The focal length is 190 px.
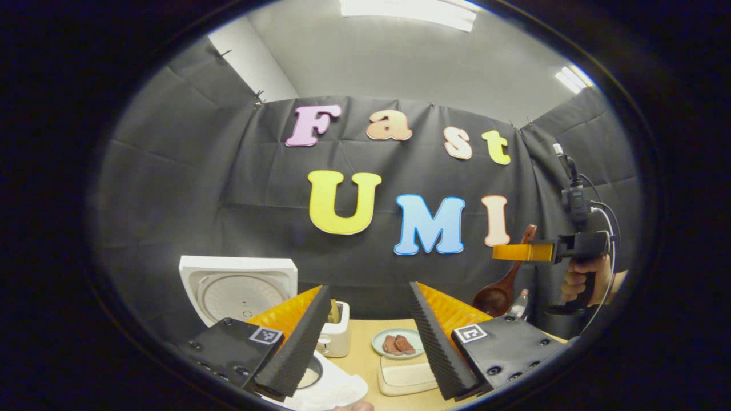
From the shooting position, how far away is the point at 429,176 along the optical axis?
863mm

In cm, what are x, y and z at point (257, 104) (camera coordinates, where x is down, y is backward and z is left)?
(-85.4, -92.6, 77.5)

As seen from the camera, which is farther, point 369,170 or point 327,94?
point 327,94

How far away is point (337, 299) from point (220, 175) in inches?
37.56

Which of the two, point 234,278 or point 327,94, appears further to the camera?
point 327,94

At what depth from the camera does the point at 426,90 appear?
1.92 m

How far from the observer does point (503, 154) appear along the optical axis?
87.6 centimetres

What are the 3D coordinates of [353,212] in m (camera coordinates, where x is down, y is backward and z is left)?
(0.017, -0.849, 0.059)

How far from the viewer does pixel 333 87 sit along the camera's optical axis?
2036mm

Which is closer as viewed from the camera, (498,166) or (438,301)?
(438,301)

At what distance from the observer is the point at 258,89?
2.983 ft

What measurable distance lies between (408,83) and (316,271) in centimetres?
263.2

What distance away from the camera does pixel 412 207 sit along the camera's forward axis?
2.727 ft

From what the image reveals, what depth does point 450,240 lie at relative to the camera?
793 millimetres

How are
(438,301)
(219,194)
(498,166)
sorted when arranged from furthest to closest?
(498,166), (219,194), (438,301)

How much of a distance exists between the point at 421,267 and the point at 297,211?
0.66 m

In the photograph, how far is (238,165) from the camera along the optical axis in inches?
33.23

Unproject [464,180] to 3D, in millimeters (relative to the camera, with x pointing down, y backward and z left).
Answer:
(-176, -856, -516)

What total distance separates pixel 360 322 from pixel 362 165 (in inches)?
33.97

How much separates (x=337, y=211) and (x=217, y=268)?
2.117ft

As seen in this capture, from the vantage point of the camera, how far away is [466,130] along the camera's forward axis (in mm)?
917

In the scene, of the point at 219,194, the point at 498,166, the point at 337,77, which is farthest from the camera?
the point at 337,77

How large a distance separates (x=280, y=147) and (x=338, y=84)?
1.95m
